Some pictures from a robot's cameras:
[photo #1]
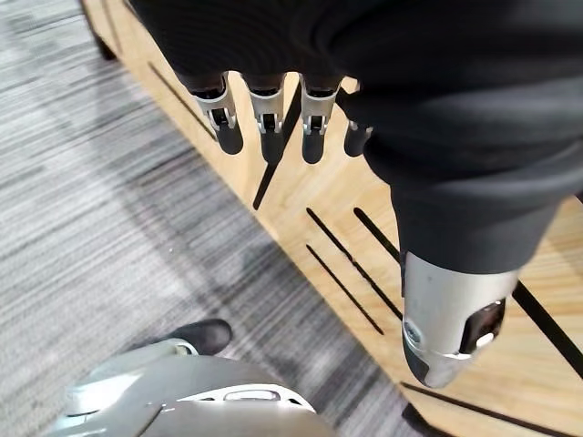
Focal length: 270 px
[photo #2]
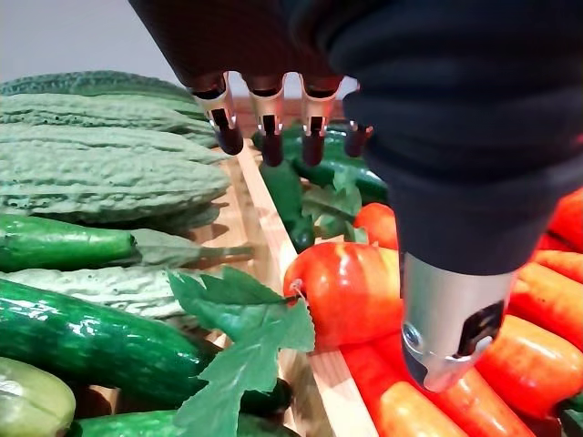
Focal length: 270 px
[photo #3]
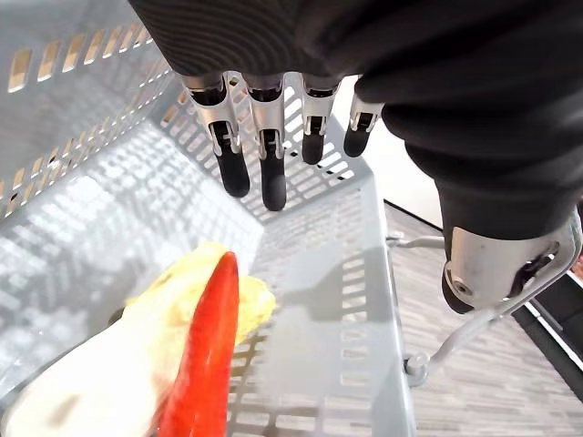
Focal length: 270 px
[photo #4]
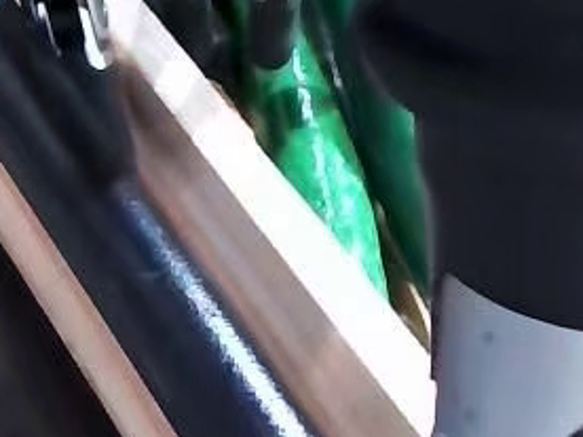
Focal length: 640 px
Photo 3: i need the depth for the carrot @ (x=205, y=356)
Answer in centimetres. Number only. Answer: 16.6
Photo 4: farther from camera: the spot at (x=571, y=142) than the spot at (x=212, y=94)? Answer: No.
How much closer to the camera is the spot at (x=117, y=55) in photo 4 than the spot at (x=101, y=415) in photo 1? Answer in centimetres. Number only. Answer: 4.5
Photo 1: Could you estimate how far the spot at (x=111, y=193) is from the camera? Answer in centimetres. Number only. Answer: 57.5
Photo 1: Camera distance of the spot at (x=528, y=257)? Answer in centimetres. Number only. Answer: 7.3
